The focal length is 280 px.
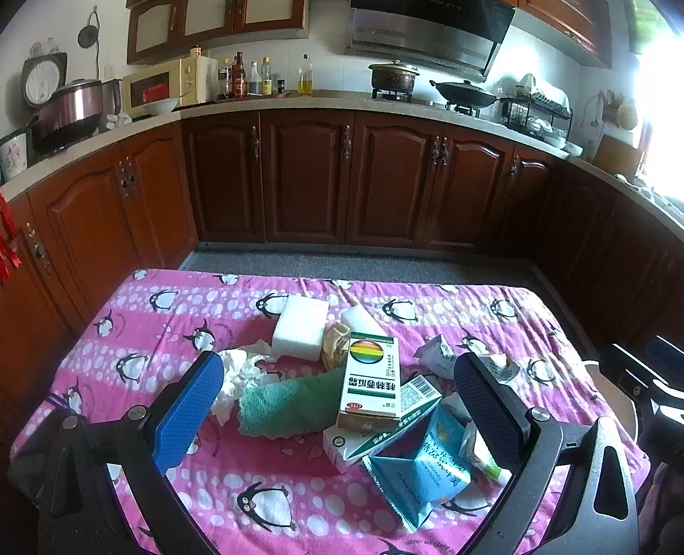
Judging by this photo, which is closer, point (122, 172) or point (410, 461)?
point (410, 461)

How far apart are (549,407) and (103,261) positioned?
1.139 m

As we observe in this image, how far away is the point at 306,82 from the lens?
1209 millimetres

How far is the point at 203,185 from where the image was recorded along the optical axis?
1.188 meters

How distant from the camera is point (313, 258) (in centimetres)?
142.1

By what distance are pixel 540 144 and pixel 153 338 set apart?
1.668 metres

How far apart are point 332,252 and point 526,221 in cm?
113.2

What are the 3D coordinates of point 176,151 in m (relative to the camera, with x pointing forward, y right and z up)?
(1.002, -0.744, 0.574)

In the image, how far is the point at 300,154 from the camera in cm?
113.3

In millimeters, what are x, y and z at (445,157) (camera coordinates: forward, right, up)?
(1139, 480, 555)

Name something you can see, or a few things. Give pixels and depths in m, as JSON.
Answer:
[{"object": "green-and-white carton", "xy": [380, 432], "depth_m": 0.211}, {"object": "pink penguin cloth", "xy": [172, 310], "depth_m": 0.377}]

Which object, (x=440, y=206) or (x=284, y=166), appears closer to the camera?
(x=284, y=166)

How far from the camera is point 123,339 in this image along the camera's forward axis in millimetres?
316

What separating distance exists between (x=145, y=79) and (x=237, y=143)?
2.521 feet

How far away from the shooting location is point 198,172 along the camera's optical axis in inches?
44.94

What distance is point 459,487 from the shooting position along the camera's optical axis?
181 mm

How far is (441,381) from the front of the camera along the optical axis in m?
0.314

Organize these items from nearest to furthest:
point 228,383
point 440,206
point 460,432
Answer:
point 460,432, point 228,383, point 440,206
